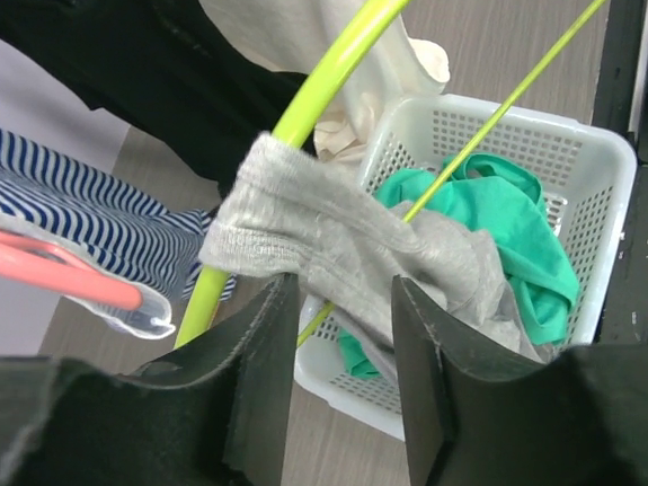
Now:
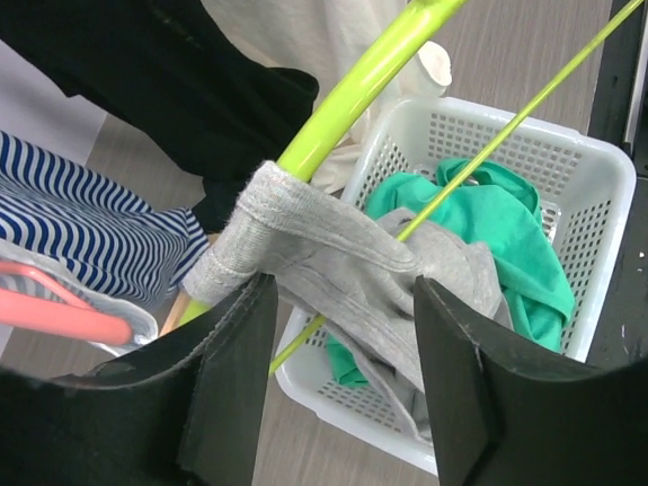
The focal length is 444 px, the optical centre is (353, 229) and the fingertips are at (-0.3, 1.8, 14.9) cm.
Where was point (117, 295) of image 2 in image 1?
[135, 280]
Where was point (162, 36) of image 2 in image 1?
[172, 46]
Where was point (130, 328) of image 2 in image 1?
[140, 298]
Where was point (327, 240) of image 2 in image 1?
[320, 207]
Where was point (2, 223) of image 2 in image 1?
[30, 210]
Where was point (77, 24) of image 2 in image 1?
[95, 38]
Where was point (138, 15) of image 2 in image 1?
[148, 26]
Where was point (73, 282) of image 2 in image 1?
[93, 264]
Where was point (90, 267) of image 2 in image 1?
[109, 254]
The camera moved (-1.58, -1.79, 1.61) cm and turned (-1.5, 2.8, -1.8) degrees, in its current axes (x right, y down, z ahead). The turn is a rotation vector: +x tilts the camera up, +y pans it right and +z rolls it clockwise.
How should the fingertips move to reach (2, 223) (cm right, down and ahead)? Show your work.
In image 1: (30, 210)
Lens distortion: small
With the camera's turn undone = (30, 210) rotated by (1.5, -2.8, 1.8) degrees = (-4, 186)
Disparity in y = 186 - 223 = -37 px
Pixels from centre = 186 - 229 = -43 px
Depth = (focal length * move down - pixels from centre * move ahead) / disparity = (444 * (-1.79) - (-43) * 1.61) / (-37) = (-794.76 - (-69.23)) / (-37) = -725.53 / (-37) = 19.6 cm
Right of the camera ≈ -15.7 cm
Down from the camera ≈ -0.2 cm
From the fingertips = (right, down, depth) - fingertips = (-15.7, -0.2, 19.6) - (-0.3, 1.8, 14.9) = (-15.4, -2.0, 4.7) cm
Is that point where the fingertips would close? no
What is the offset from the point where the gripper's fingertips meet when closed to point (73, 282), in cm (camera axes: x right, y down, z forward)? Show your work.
In image 1: (93, 264)
Lens distortion: small
With the camera's turn undone = (93, 264) rotated by (1.5, -2.8, 1.8) degrees = (63, 244)
Disparity in y = 244 - 282 = -38 px
Pixels from centre = 244 - 229 = 15 px
Depth = (focal length * move down - pixels from centre * move ahead) / disparity = (444 * (-1.79) - 15 * 1.61) / (-38) = (-794.76 - 24.15) / (-38) = -818.91 / (-38) = 21.6 cm
Right of the camera ≈ -13.8 cm
Down from the camera ≈ 2.6 cm
From the fingertips = (right, down, depth) - fingertips = (-13.8, 2.6, 21.6) - (-0.3, 1.8, 14.9) = (-13.5, 0.8, 6.7) cm
Is that point where the fingertips would close? no
